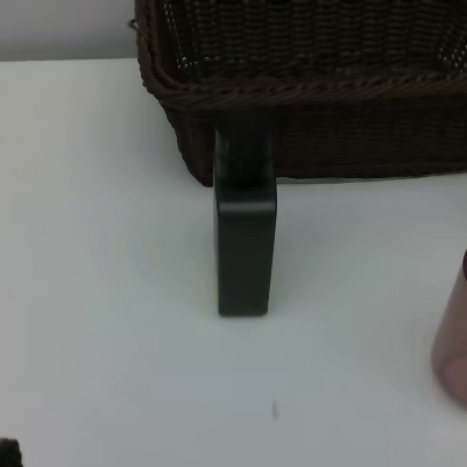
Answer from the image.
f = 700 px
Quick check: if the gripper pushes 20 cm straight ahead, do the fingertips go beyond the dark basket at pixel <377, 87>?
no
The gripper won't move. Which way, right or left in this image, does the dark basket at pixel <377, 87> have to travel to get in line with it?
left
